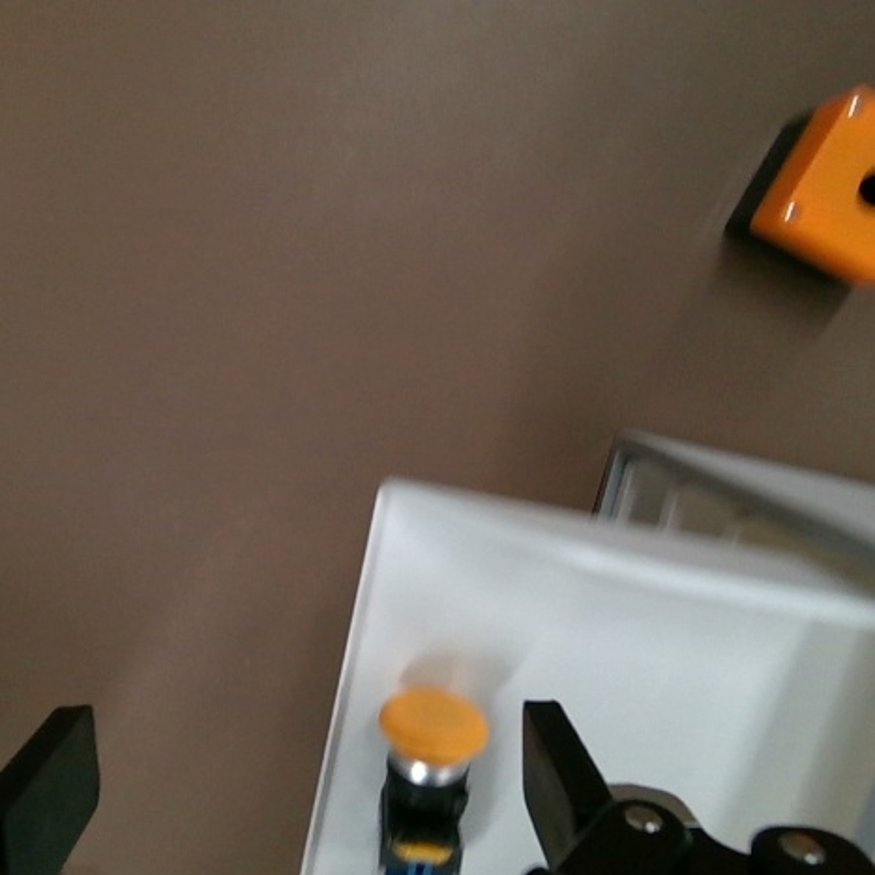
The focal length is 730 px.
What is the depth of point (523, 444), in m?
0.476
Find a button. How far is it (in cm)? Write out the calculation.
Location: (433, 727)
Endpoints: (380, 711), (486, 741)
Size in the image = √((486 - 380)² + (741 - 711)²) = 110 px
True size ≈ 3.9 cm
Depth = focal length · true size / size in the image = 730 · 3.9 / 110 = 25.9 cm
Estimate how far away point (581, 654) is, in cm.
26.1
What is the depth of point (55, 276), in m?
0.458
